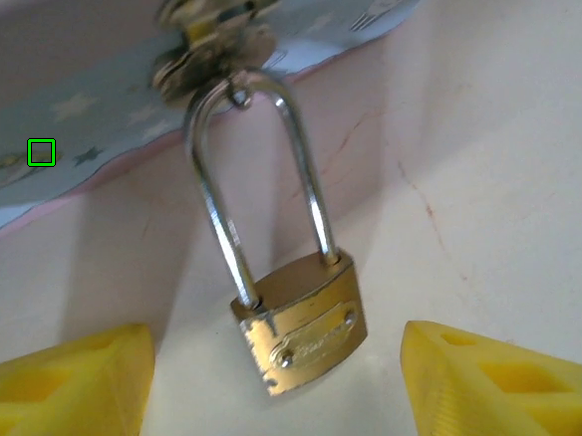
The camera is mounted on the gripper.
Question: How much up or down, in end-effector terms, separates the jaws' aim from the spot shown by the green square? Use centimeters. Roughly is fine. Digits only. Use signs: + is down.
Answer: -5

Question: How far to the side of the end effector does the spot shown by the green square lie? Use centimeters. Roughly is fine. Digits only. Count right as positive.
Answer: -4

